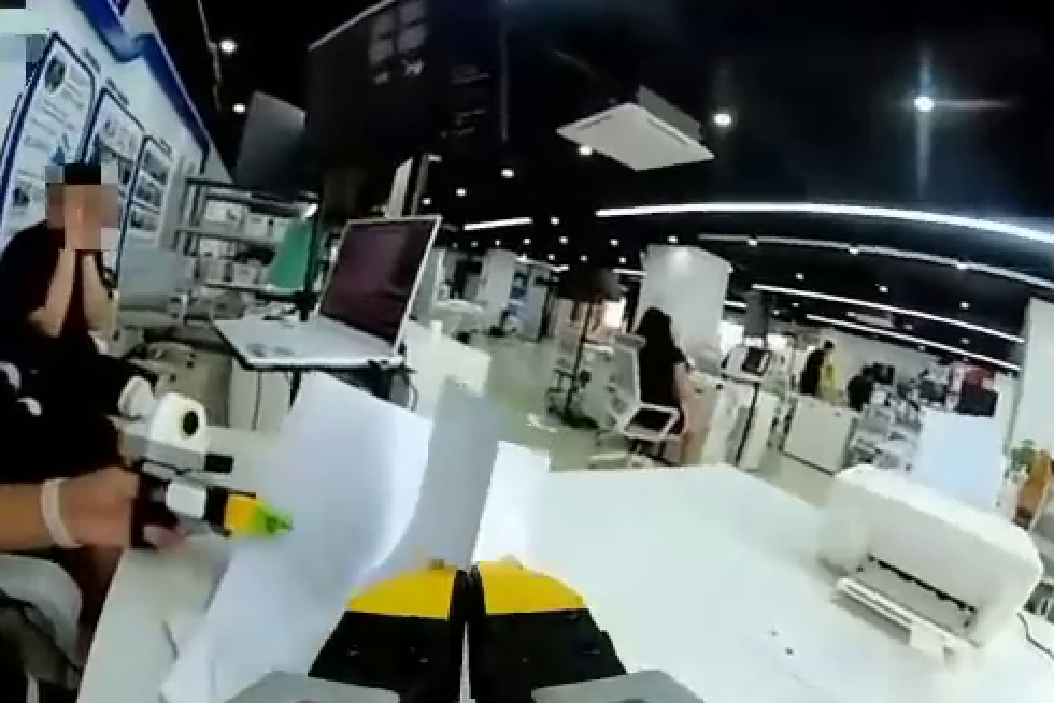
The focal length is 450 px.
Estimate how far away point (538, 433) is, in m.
3.866
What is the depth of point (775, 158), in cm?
292.4
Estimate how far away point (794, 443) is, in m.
4.396
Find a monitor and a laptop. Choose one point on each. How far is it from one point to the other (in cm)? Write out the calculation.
Monitor: pixel (379, 267), depth ≈ 82.6 cm
Laptop: pixel (355, 327), depth ≈ 84.0 cm
Gap in the image plane ≈ 12.1 cm
Depth gap = 84.0 − 82.6 = 1.4 cm
Total distance = √(gap in the image plane² + depth gap²) = √(12.1² + 1.4²) = 12.2 cm
